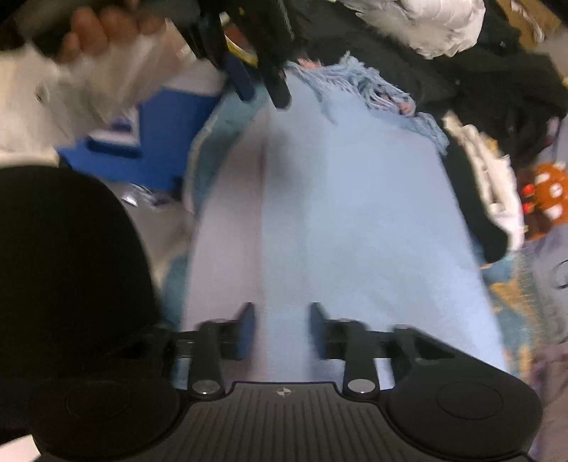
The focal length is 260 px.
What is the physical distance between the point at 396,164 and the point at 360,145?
0.165 feet

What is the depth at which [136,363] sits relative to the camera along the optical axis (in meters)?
0.059

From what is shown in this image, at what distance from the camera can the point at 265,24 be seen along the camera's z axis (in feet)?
0.425

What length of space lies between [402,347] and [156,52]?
0.379 meters

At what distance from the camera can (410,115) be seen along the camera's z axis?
308 mm

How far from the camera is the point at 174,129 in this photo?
40.6cm

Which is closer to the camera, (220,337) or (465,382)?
(465,382)

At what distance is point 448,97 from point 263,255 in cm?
45.7

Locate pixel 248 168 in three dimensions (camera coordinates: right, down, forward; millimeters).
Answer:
(-30, -64, 202)

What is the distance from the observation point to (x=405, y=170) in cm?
27.2

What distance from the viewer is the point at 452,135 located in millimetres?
341

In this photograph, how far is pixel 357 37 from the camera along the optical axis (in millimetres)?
320

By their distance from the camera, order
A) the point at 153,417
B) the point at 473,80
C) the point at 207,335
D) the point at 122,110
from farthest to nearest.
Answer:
the point at 473,80 → the point at 122,110 → the point at 207,335 → the point at 153,417

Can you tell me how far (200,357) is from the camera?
68 millimetres

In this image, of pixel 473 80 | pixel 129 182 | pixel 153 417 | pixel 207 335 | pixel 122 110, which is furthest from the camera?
pixel 129 182

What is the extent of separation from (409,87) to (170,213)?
547mm

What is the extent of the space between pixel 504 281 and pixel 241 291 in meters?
0.422

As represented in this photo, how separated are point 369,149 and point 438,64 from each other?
35.6 cm

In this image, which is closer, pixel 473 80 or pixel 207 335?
pixel 207 335

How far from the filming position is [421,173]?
28.2 centimetres

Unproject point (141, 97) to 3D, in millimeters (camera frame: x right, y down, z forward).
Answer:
(-201, -209, 280)

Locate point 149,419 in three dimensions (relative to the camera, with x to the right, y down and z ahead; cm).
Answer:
(-2.8, 3.5, 4.0)

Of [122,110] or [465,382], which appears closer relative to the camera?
[465,382]
